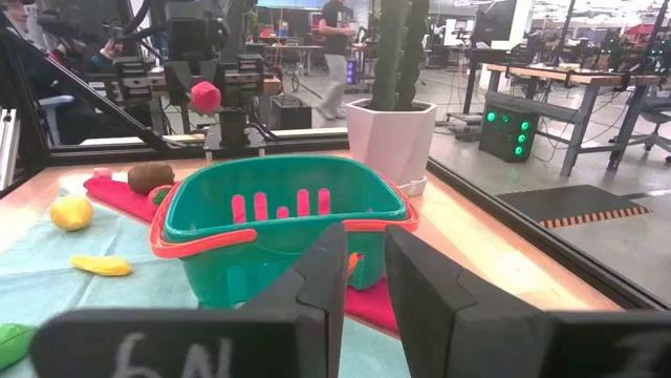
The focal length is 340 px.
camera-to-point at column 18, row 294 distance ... 328 millimeters
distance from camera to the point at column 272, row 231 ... 269 millimeters
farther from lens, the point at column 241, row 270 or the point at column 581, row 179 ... the point at column 581, row 179
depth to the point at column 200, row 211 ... 374 millimeters
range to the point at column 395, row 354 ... 275 millimeters
